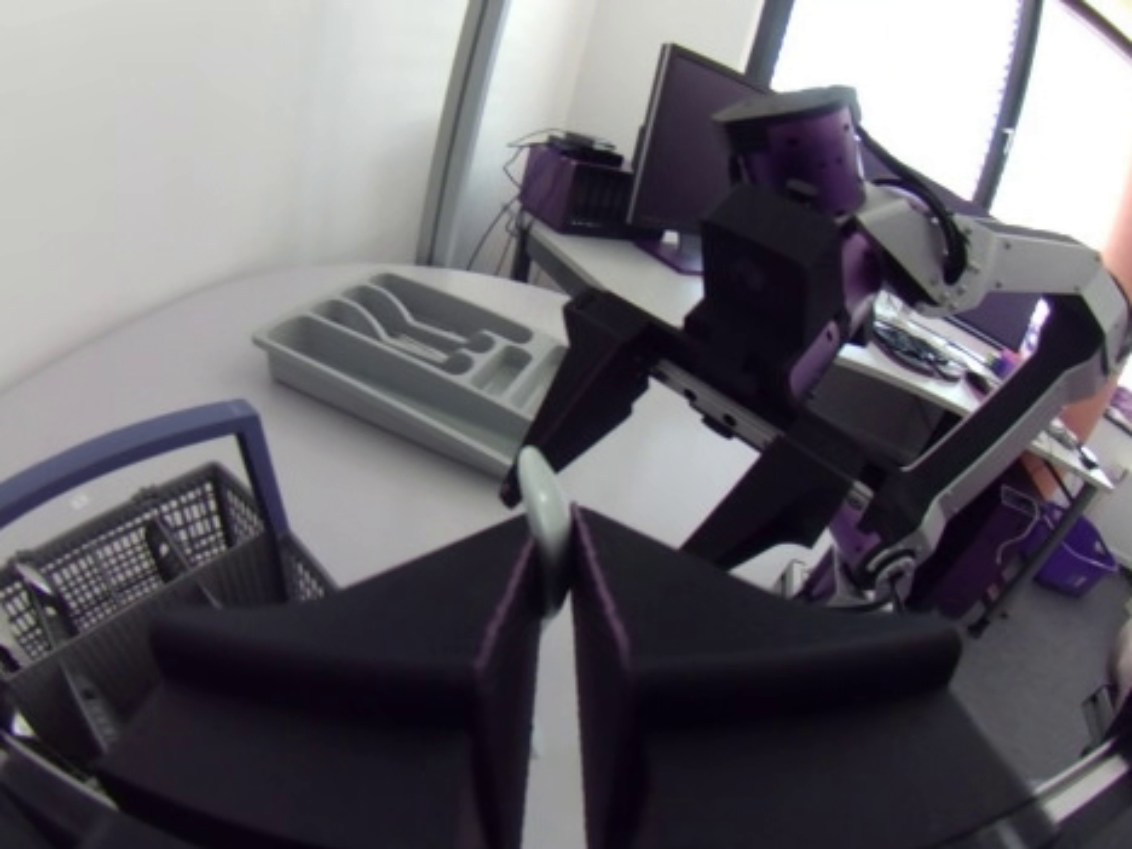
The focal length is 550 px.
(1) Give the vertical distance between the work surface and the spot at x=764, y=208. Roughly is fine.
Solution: Its height is 0.35 metres.
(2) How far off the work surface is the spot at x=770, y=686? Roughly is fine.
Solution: It's 0.33 metres up.
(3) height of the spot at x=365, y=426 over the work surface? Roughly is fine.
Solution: Its height is 0.00 metres.
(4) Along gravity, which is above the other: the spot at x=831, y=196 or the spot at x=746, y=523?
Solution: It's the spot at x=831, y=196.
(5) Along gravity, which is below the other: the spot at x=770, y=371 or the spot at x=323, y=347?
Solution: It's the spot at x=323, y=347.
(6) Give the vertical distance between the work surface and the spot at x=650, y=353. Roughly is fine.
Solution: Its height is 0.27 metres.
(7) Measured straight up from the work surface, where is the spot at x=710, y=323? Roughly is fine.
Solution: It's 0.30 metres up.
